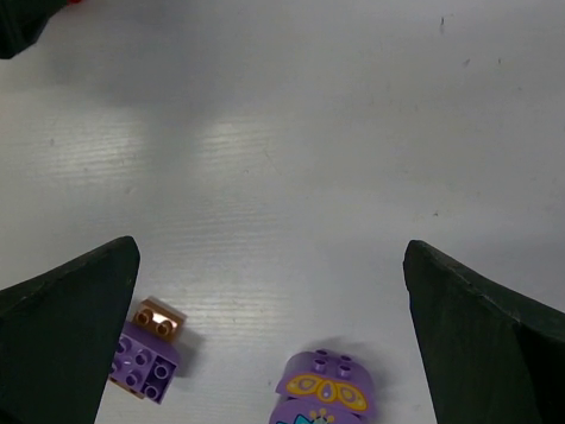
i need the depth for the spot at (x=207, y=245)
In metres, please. 0.329 m
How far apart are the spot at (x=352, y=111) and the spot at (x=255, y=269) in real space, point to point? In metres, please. 0.126 m
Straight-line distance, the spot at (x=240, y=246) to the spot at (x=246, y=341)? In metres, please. 0.067 m
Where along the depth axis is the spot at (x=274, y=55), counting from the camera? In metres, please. 0.313 m
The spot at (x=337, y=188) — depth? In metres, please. 0.313 m
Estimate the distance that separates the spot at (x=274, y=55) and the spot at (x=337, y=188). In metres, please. 0.100 m
